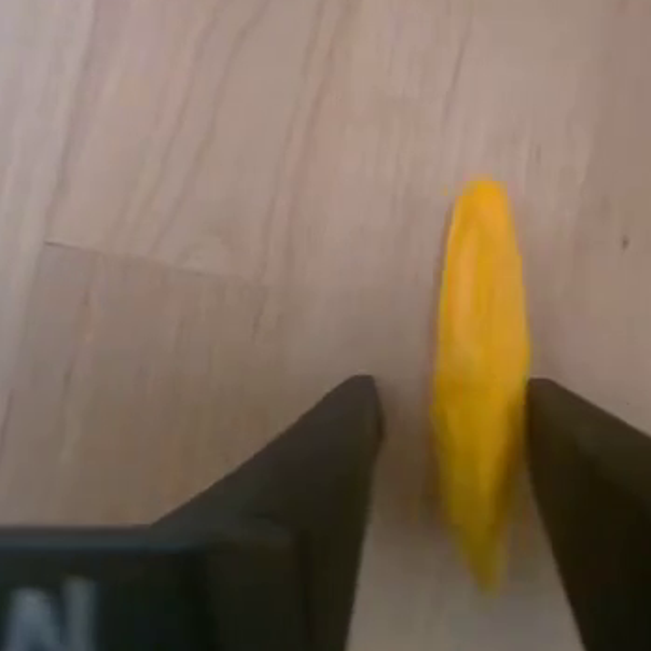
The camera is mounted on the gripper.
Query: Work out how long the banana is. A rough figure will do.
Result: About 6 centimeters, I think.
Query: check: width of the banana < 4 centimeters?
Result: Yes
